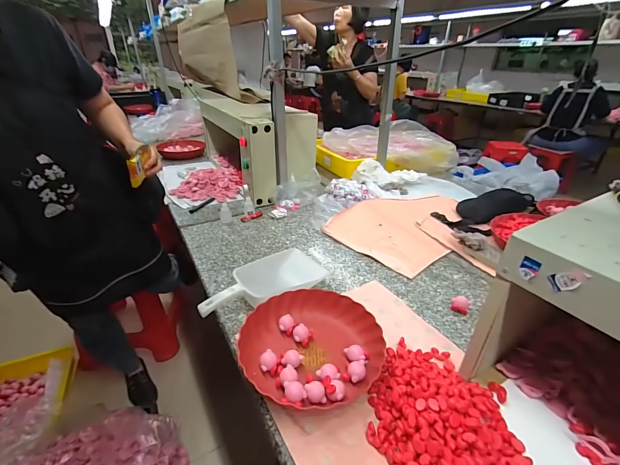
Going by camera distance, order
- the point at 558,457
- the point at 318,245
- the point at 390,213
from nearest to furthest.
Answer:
the point at 558,457, the point at 318,245, the point at 390,213

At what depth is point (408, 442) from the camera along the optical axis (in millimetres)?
408

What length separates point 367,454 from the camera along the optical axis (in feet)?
1.350

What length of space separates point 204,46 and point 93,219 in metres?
1.121

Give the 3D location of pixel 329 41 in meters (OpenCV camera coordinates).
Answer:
(0.120, -1.160, 1.876)

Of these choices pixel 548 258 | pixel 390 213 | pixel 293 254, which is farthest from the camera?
pixel 390 213

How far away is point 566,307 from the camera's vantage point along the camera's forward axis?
1.151 feet

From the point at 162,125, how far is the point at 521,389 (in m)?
2.008

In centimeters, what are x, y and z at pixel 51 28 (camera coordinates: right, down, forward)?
(-53.3, -42.2, 63.6)

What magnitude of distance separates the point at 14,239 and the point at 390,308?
2.771 ft

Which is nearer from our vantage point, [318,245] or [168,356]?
[318,245]

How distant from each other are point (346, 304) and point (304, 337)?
0.106 metres

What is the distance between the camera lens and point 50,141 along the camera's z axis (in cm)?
66.6

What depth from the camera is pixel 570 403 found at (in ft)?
1.461

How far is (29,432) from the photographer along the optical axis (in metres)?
0.942

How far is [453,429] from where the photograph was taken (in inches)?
15.79

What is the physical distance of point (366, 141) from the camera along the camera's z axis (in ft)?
4.290

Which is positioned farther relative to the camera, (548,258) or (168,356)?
(168,356)

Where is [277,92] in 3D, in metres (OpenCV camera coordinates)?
(-0.099, -0.430, 0.946)

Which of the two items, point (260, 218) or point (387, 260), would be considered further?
point (260, 218)

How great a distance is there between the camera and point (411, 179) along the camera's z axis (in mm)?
1265

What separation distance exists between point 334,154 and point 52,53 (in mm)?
963

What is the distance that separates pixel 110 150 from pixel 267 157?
43.8 centimetres
